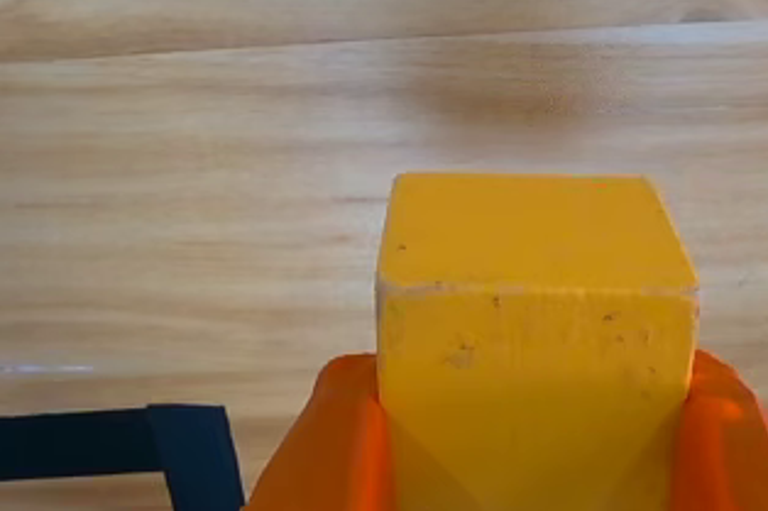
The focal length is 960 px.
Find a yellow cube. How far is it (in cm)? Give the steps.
Location: (536, 297)
Endpoints: (381, 357), (691, 362)
Span in the image = √((691 - 381)² + (362 - 357)²) = 310 px
Physical span ≈ 4.0 cm
Distance from the camera = focal length · physical span / span in the image = 960 · 4.0 / 310 = 12.4 cm
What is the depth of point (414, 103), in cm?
20.6
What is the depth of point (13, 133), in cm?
20.8
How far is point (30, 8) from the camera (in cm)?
19.6
